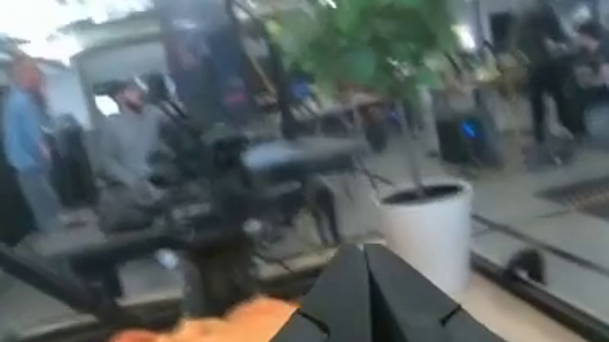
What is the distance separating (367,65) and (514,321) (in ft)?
1.137

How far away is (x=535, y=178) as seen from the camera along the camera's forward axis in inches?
178.26

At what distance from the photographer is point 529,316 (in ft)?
2.001

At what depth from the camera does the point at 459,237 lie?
0.695 meters

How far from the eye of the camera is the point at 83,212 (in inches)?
55.44

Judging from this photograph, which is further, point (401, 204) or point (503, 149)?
point (503, 149)

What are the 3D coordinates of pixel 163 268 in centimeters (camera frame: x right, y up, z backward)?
(-28.4, -19.8, -105.8)

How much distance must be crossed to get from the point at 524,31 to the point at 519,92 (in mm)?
543

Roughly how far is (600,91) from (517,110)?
2.318 feet

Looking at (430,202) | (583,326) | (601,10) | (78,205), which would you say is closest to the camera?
(583,326)

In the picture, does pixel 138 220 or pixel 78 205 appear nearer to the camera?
pixel 138 220

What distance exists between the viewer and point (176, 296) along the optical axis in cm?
85.3

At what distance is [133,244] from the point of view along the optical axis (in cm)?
110.7

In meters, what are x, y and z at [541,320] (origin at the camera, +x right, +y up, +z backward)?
(0.272, -0.171, -0.597)

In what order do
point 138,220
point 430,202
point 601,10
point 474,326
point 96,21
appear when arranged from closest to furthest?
point 474,326, point 430,202, point 138,220, point 96,21, point 601,10

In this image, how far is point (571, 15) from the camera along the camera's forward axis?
14.949 ft

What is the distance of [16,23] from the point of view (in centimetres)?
377.3

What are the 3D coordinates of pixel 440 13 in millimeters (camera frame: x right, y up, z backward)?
(157, 183, -610)

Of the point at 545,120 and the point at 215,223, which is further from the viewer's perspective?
the point at 545,120

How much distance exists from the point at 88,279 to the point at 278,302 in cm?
56.2

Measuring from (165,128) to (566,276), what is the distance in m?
2.633

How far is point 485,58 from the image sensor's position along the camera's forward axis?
4.751 m

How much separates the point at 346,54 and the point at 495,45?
4500 millimetres
